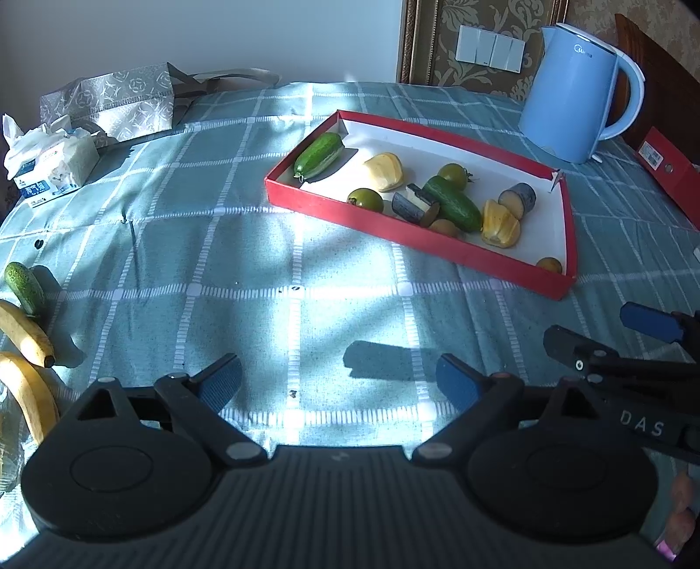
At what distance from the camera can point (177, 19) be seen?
0.49 meters

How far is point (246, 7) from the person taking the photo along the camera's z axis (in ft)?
1.62

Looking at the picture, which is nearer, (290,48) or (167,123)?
(167,123)

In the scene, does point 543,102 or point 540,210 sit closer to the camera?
point 540,210

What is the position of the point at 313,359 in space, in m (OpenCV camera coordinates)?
(-0.019, 0.059, 0.232)

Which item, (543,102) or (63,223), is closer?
(63,223)

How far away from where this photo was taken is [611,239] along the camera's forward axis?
32.1 cm

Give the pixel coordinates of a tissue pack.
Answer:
(48, 162)

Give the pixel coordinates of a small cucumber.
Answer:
(24,287)

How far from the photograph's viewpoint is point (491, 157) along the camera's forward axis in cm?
36.8

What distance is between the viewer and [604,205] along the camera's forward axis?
14.50 inches

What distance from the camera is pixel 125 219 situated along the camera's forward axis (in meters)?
0.32

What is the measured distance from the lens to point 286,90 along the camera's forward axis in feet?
1.74

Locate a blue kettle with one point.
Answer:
[578, 88]

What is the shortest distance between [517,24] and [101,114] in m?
0.86

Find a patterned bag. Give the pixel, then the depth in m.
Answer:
(114, 103), 0.388 m

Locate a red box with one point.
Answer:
[670, 175]

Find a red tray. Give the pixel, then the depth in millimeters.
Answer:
(394,228), 282 millimeters

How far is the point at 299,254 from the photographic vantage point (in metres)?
0.29

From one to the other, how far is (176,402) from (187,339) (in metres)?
0.17

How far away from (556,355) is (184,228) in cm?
33.6

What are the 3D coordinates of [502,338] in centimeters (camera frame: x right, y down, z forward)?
(13.4, 5.0, 24.3)

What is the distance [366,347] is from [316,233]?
124 mm
